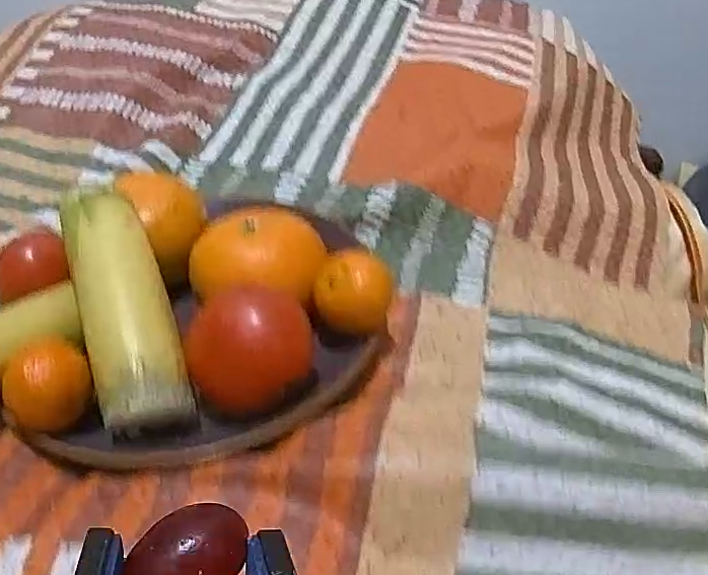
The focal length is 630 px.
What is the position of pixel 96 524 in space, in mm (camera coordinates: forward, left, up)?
(195, 89, -83)

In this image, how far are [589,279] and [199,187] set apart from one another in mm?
253

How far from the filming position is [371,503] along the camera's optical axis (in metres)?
0.21

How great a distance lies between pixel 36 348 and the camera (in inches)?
8.71

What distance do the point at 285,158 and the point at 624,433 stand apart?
27.9 cm

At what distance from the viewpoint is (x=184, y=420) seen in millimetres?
229

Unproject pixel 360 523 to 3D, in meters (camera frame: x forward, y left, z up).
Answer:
(0.205, -0.005, -0.080)

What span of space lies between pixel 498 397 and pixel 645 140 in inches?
52.16

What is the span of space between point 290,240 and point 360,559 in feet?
0.45

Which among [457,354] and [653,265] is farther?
[653,265]

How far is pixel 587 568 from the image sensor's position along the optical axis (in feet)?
0.66

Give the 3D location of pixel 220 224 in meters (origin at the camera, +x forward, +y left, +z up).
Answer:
(0.284, 0.060, 0.029)

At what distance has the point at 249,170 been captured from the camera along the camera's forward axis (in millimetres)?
419

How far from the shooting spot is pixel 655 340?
30.3 cm

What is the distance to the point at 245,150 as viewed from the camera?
1.424ft

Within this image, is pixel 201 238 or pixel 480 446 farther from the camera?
pixel 201 238

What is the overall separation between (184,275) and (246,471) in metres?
0.12

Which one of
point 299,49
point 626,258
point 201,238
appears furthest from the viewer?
point 299,49

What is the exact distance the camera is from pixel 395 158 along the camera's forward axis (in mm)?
416

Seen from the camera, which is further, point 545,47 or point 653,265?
point 545,47

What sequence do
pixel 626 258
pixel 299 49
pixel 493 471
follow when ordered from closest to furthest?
pixel 493 471, pixel 626 258, pixel 299 49

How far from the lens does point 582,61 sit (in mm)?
560

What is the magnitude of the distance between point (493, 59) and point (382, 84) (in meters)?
0.12
